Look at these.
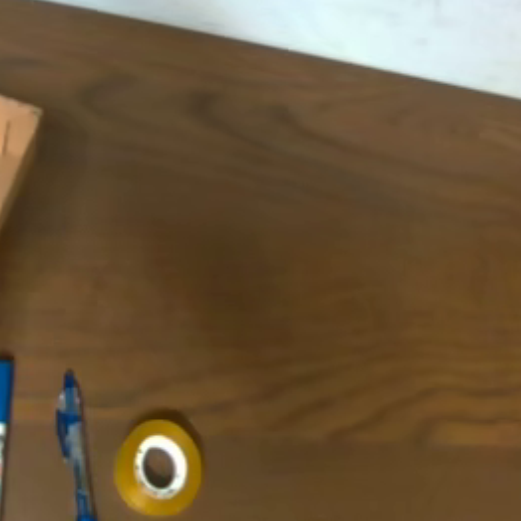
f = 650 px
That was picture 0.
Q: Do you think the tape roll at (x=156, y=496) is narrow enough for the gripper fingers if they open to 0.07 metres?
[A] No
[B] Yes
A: B
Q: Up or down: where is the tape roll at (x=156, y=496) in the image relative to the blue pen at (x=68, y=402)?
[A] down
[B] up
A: A
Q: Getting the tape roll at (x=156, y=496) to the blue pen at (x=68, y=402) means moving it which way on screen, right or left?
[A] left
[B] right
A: A
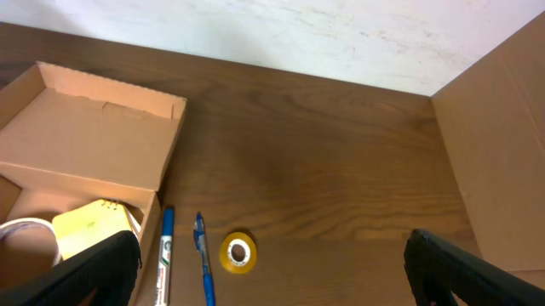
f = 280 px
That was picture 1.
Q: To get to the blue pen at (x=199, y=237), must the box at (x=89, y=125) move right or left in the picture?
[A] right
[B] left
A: A
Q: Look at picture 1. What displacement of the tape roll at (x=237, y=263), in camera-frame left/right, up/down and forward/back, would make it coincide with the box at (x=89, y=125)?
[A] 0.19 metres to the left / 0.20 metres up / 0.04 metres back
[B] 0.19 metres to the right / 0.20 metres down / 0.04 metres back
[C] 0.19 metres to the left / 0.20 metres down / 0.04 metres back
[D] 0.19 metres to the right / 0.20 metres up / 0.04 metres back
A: A
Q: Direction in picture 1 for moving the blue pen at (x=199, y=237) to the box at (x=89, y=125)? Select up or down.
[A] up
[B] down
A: A
